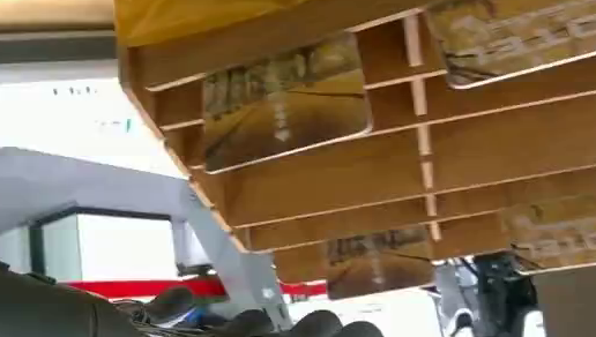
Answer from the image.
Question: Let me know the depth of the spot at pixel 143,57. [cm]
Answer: The depth is 18.8 cm.

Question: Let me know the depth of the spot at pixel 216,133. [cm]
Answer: The depth is 16.8 cm.

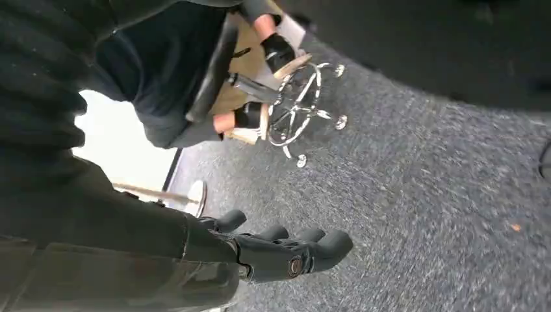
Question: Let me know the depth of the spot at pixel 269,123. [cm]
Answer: The depth is 113.0 cm.

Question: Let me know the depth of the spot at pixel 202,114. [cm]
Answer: The depth is 88.9 cm.

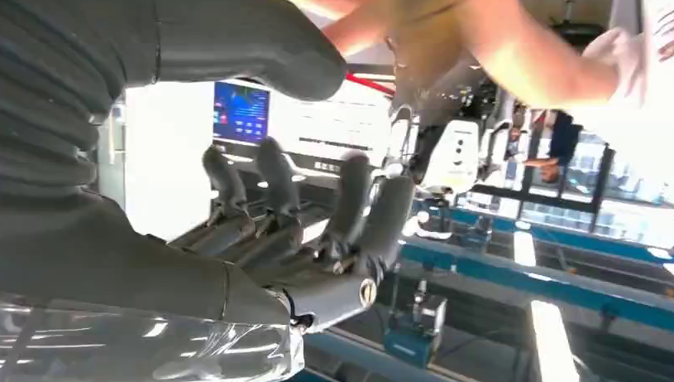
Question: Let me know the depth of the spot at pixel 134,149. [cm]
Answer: The depth is 313.8 cm.

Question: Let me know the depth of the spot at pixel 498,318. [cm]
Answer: The depth is 358.5 cm.

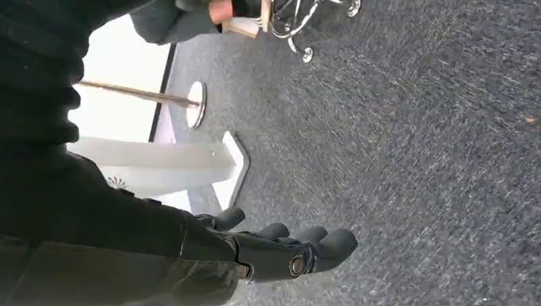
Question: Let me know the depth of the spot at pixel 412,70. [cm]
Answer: The depth is 66.6 cm.

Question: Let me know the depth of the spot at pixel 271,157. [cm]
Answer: The depth is 118.9 cm.

